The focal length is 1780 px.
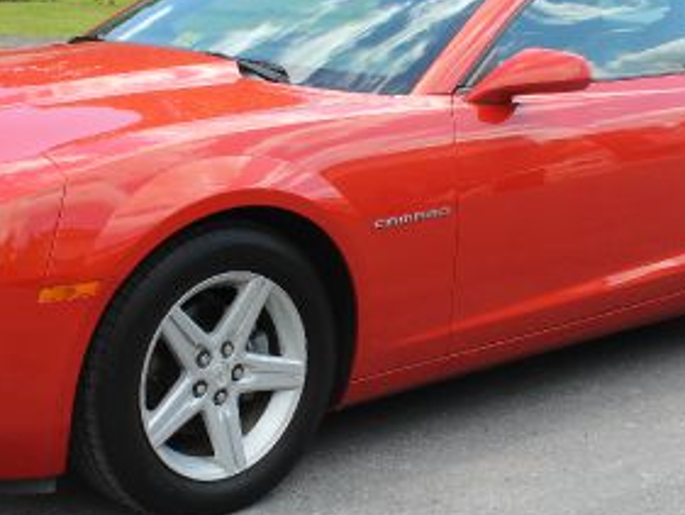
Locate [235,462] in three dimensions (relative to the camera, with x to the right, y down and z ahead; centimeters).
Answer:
(-28, 54, 470)

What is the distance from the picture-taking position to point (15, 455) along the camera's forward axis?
4333mm

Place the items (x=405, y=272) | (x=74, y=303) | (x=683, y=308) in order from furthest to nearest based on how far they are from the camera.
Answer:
(x=683, y=308), (x=405, y=272), (x=74, y=303)

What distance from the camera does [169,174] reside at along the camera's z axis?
4451 mm

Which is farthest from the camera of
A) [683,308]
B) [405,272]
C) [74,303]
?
[683,308]

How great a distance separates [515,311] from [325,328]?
0.82m

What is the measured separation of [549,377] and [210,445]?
6.10 ft

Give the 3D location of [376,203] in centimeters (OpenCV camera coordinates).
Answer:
(9, -15, 490)

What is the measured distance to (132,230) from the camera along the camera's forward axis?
433 cm

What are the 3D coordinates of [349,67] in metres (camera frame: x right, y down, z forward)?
(0.02, -0.57, 5.31)

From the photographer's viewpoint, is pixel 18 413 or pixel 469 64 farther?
pixel 469 64

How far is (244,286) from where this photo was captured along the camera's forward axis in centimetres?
465

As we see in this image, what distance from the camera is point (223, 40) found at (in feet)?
18.6

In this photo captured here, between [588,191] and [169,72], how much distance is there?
1359mm

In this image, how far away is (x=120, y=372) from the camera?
4.36 m

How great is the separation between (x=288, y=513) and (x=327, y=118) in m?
1.08

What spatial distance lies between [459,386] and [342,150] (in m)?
1.47

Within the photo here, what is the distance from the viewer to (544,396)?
5.97 m

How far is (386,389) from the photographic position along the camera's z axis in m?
5.18

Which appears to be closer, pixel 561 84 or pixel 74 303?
pixel 74 303

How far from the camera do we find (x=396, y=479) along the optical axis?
16.6 ft

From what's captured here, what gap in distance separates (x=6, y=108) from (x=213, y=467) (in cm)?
110
